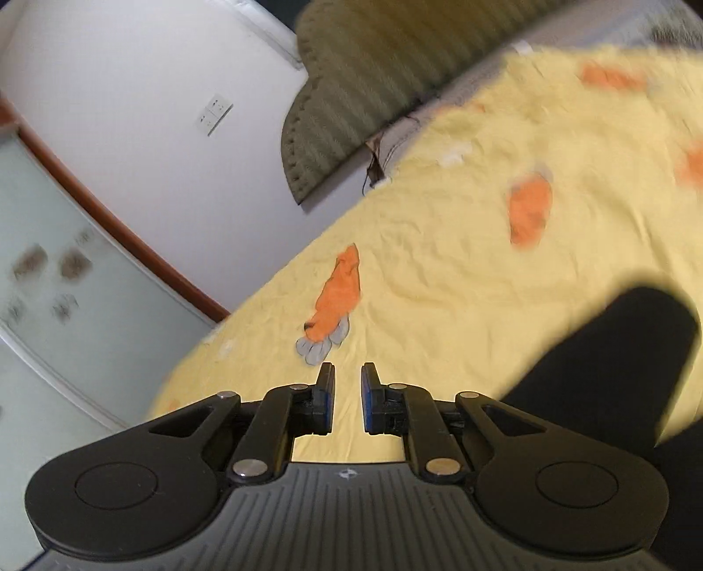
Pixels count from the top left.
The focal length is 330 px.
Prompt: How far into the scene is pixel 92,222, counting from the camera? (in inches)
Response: About 49.1 inches

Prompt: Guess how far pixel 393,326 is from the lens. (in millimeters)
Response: About 281 millimeters

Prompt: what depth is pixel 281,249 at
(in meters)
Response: About 1.435 meters

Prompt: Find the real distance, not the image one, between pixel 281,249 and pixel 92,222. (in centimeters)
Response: About 106.2 centimeters

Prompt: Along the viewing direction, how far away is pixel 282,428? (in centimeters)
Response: About 7.1 centimeters

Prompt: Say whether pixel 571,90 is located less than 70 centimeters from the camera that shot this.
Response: Yes

